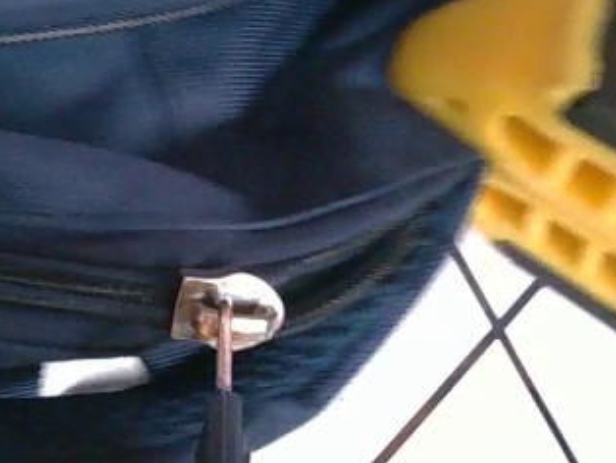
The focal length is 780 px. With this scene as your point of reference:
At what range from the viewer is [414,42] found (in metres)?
0.152

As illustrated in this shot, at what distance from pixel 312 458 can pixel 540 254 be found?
78 mm

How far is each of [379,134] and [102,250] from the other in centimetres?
5.5

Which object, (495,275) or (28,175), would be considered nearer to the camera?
(28,175)

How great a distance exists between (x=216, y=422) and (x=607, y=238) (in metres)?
0.080

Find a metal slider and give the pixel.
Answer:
[226,307]

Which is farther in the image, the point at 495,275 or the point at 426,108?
the point at 495,275

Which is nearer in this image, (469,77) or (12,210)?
(12,210)

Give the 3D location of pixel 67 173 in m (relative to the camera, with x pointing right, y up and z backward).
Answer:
(-0.038, 0.009, -0.119)

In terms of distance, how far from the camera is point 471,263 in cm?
24.0

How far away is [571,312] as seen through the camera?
0.871ft

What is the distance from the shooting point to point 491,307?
243mm

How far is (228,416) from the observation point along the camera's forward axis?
0.088 meters

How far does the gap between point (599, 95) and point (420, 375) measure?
0.389ft

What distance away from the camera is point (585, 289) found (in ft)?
0.501

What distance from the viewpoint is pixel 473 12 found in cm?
14.4

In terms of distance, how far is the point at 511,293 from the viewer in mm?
249

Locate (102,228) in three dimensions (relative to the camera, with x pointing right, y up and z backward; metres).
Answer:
(-0.033, 0.000, -0.121)
